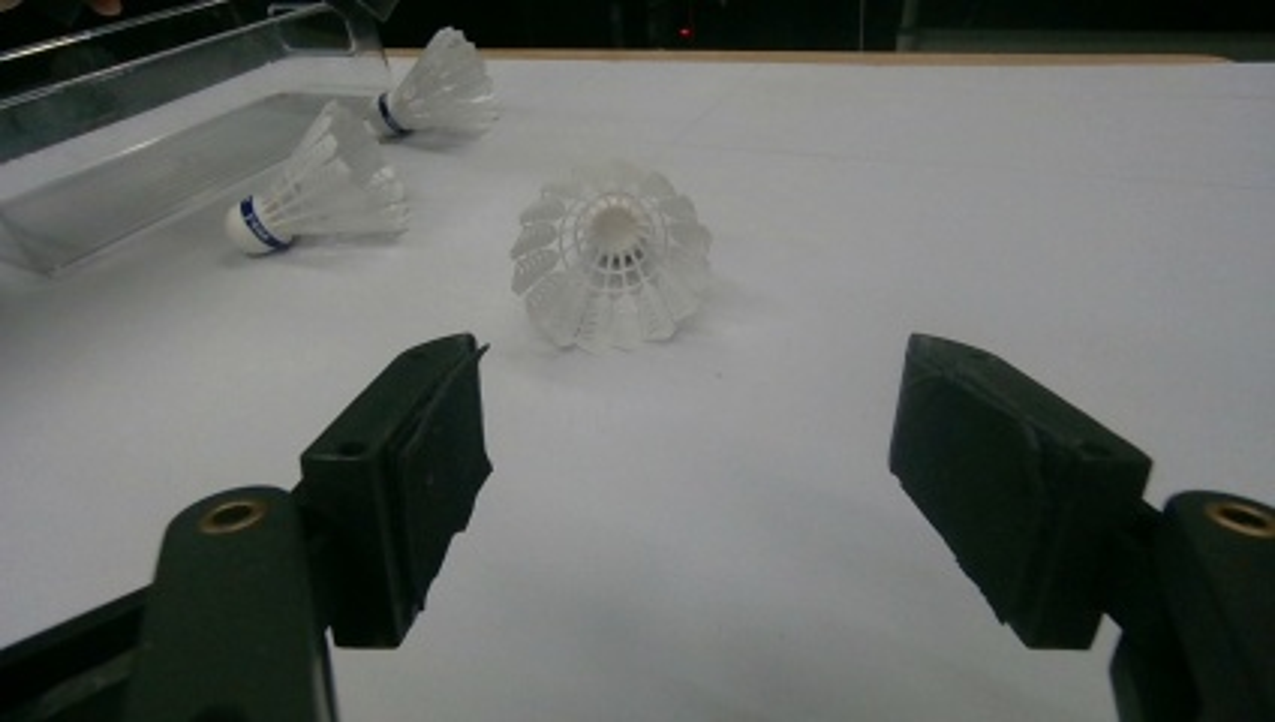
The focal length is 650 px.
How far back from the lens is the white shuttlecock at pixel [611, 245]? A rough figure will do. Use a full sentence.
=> From the lens, the white shuttlecock at pixel [611, 245] is about 0.22 meters away.
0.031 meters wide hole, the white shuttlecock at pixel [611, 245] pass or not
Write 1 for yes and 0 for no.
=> 0
